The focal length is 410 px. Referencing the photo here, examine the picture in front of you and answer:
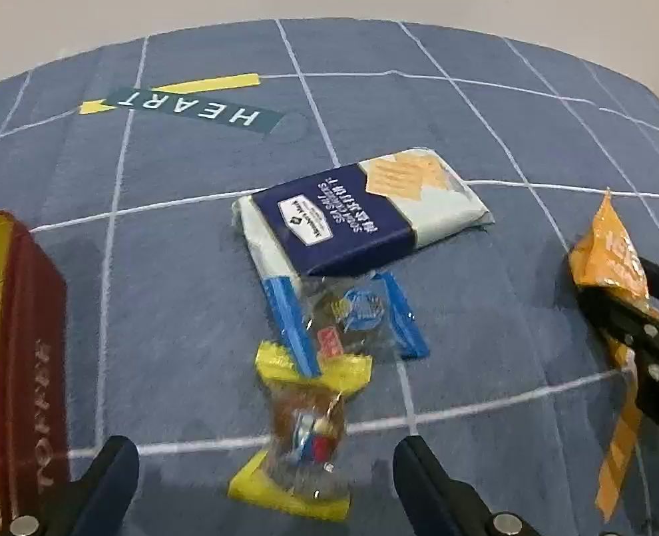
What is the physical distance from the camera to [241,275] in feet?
0.59

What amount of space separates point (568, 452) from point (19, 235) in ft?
0.82

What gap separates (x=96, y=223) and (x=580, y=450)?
0.26 meters

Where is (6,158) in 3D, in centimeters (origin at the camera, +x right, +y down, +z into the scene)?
(-23.0, -9.3, 22.6)

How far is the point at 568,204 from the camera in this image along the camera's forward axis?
0.777 feet

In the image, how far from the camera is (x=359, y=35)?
341mm

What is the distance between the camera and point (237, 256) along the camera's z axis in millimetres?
186

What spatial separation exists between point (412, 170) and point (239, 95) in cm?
13.7

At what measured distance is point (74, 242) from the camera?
18.5 cm

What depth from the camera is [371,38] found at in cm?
33.8

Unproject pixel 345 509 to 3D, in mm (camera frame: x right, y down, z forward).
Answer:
(8, 82, 124)

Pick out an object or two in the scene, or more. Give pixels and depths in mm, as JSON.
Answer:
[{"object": "open gold-lined toffee tin", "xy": [30, 307], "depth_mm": 127}]

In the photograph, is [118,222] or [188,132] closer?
[118,222]

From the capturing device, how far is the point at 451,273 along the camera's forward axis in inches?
7.57

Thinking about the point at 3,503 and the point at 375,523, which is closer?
the point at 3,503

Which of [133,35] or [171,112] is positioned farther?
[133,35]

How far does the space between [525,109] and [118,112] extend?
0.32 metres

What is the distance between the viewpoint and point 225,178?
216mm
